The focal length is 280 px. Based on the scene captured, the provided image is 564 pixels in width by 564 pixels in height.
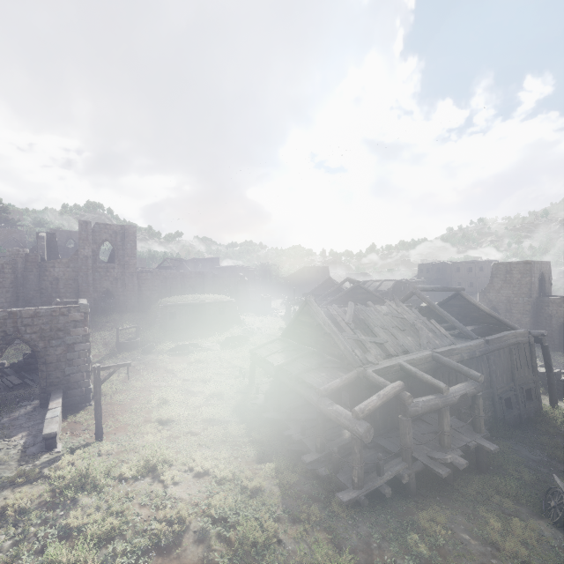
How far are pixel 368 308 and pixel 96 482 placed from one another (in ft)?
50.8

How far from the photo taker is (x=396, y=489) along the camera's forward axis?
10648 millimetres

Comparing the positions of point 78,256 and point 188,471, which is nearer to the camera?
point 188,471

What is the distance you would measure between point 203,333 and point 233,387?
11.5 metres

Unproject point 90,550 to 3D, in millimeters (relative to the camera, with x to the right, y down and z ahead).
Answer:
(-5063, 7088, 7449)

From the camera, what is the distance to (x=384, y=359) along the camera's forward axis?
14602 millimetres

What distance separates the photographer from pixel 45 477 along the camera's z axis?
31.7ft

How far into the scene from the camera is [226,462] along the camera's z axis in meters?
11.9

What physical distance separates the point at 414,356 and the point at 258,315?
31.3 metres

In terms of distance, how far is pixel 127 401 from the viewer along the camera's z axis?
55.4 ft

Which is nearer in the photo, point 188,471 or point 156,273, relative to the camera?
point 188,471

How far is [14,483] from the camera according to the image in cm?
924

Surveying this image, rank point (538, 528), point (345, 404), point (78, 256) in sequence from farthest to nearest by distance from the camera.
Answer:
point (78, 256), point (345, 404), point (538, 528)

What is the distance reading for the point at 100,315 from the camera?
3184cm

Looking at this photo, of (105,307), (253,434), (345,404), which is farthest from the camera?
(105,307)

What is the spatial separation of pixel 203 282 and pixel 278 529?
115 feet

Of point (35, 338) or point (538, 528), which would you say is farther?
point (35, 338)

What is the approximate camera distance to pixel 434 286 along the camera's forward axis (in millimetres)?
21922

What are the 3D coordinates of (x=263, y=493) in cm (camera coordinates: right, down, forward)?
(-67, 747, 998)

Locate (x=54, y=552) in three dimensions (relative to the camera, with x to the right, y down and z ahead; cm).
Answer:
(-535, 637, 663)

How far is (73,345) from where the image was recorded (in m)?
15.5

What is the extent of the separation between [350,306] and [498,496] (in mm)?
10524

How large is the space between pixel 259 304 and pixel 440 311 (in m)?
30.5
